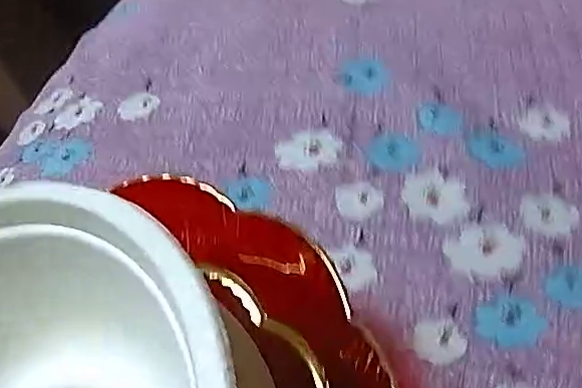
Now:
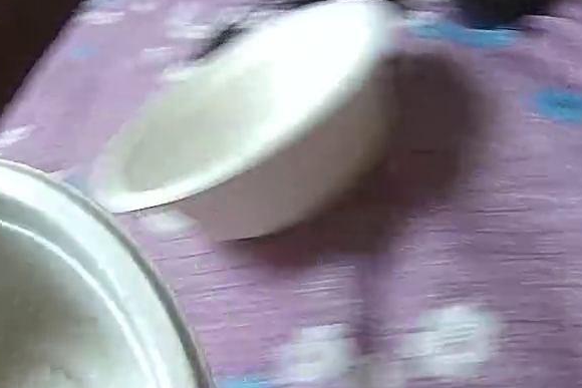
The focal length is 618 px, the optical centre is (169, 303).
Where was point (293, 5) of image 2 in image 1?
out of view
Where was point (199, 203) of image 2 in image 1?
out of view
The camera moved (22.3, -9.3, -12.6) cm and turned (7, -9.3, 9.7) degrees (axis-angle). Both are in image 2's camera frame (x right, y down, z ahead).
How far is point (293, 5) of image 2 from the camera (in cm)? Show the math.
Same point in image 1: out of view, so can't triangulate
Depth ≈ 28.5 cm
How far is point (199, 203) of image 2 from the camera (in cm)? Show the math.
Same point in image 1: out of view, so can't triangulate
Depth ≈ 19.5 cm
